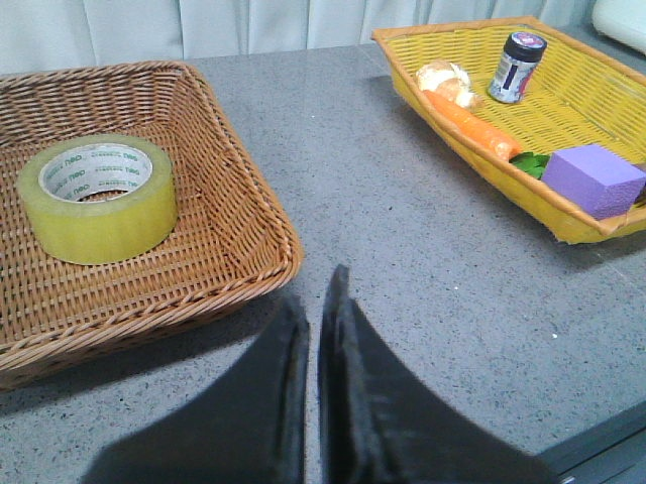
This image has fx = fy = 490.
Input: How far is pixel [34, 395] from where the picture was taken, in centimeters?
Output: 31.5 cm
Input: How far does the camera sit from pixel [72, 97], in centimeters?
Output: 50.6 cm
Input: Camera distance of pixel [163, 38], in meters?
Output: 0.671 m
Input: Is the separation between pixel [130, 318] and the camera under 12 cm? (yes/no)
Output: no
